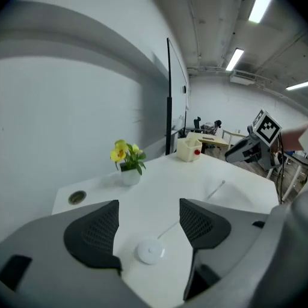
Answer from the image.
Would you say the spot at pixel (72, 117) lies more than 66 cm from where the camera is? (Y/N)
N
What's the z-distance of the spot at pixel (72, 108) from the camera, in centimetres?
Approximately 31.9 cm.
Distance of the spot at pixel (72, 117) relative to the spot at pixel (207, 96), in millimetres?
Somewhere around 4905 mm.
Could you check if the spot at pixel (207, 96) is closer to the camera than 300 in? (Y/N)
Y
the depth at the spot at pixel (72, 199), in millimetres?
The spot at pixel (72, 199) sits about 214 mm away.
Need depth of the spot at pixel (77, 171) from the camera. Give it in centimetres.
It's about 39.8 cm away.
